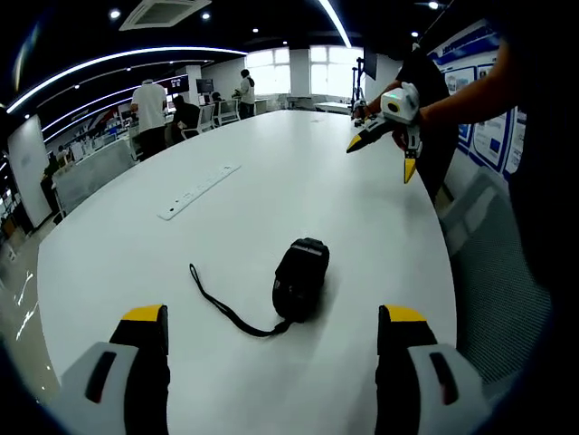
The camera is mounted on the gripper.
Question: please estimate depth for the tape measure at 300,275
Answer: 17.1 centimeters

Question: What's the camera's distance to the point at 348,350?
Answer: 16.9 centimeters

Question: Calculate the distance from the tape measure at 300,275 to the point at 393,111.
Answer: 35.0 centimeters

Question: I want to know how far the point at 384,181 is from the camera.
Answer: 48.5 centimeters

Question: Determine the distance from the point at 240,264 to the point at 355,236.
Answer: 20.2 centimeters

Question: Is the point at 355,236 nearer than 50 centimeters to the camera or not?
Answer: yes

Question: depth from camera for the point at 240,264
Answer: 27.8 centimeters

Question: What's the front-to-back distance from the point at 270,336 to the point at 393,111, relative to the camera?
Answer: 8.8 centimeters

